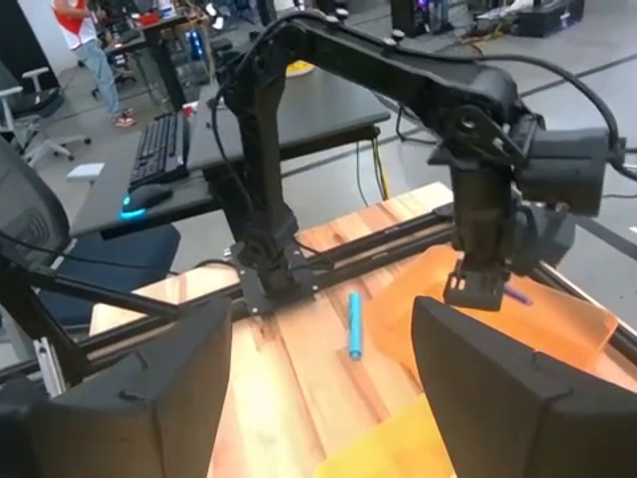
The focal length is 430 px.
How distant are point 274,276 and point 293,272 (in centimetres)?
4.5

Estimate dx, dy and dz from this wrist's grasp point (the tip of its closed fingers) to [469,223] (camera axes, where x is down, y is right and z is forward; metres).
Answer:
(-0.035, 0.155, 0.357)

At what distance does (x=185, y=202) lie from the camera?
0.97 m

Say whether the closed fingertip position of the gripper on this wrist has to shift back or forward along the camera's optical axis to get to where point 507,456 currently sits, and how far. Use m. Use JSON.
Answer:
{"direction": "back", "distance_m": 0.039}

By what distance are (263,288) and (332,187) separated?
6.561 feet

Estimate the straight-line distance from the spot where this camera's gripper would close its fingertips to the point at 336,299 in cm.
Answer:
62.4

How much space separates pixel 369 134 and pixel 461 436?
0.93m

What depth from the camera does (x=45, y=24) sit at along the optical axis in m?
4.29

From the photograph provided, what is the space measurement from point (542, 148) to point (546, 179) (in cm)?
2.9

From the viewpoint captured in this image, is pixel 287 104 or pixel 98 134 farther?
pixel 98 134

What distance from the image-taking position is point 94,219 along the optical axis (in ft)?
3.21

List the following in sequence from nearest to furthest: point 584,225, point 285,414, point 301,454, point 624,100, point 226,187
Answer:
point 301,454, point 285,414, point 226,187, point 584,225, point 624,100

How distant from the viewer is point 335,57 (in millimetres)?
434

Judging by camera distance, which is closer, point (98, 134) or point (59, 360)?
point (59, 360)

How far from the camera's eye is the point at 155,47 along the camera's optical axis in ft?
11.86

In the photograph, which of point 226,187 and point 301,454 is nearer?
point 301,454

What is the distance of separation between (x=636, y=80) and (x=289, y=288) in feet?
11.41

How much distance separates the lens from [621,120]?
2.75 m

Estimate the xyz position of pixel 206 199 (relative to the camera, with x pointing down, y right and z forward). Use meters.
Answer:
(-0.090, -0.260, 0.974)

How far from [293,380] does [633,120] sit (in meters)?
2.99

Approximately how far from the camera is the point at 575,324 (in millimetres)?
567

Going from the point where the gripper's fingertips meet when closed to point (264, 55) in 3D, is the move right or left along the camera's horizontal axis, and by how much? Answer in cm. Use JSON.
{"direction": "left", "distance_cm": 6.0}

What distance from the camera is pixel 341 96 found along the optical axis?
1076 mm

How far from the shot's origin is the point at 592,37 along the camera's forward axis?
395.4 cm

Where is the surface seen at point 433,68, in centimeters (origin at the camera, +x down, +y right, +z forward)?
(-15.7, 10.4, 40.4)

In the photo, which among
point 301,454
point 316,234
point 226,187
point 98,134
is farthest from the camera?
point 98,134

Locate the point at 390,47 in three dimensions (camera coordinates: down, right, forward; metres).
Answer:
(-0.184, 0.068, 0.418)
